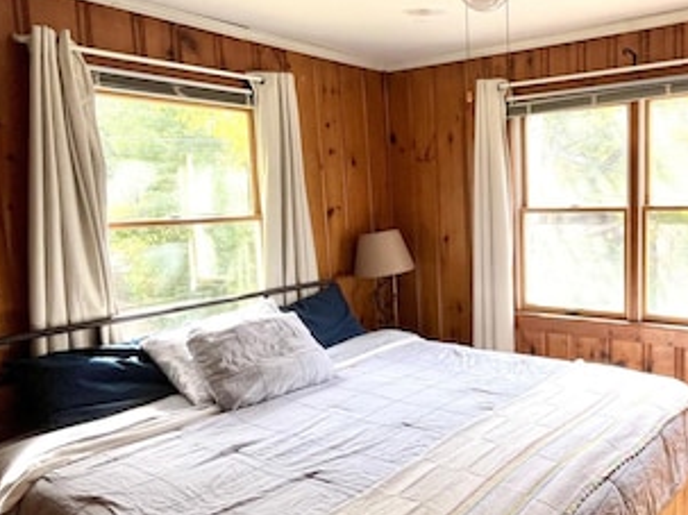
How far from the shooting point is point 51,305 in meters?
2.76

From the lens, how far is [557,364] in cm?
270

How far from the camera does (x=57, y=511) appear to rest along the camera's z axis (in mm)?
1921

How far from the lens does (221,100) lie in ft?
10.9

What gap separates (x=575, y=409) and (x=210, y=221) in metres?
2.12

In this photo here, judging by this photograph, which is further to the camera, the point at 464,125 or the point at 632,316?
the point at 464,125

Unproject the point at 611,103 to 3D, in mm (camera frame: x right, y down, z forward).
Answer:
(1499, -865, 3077)

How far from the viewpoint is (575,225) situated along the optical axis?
339 cm

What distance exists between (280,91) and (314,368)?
1.59m

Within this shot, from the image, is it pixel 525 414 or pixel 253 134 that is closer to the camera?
pixel 525 414

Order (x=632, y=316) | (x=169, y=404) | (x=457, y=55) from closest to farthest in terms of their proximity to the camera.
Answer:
1. (x=169, y=404)
2. (x=632, y=316)
3. (x=457, y=55)

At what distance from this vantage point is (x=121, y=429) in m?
2.39

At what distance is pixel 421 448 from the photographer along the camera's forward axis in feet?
6.47

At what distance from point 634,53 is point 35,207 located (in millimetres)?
2916

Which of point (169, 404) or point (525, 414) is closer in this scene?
point (525, 414)

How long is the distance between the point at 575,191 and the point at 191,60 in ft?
7.25

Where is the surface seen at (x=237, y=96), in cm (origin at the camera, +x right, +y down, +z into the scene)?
(-52, -86, 340)

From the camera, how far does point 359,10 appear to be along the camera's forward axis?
118 inches

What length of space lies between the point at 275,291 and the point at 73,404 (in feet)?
4.02

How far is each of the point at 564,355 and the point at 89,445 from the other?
8.20 ft

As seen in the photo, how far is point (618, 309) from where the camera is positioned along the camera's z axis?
3.23 m

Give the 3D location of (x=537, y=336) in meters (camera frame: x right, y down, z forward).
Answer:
(1.23, 0.50, 3.57)

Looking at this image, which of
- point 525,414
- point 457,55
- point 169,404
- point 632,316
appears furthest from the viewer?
point 457,55
